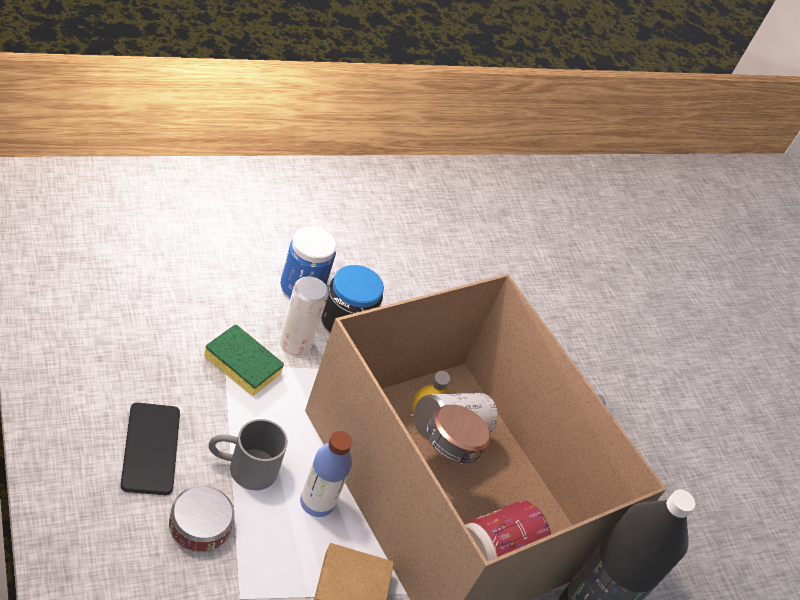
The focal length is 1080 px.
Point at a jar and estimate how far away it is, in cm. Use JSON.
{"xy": [308, 257], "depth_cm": 170.4}
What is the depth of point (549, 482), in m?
1.651
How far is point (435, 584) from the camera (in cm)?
140.4
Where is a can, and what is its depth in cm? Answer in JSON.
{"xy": [201, 518], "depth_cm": 143.8}
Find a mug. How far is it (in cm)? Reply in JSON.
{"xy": [258, 445], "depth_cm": 155.9}
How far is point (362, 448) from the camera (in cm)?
149.9
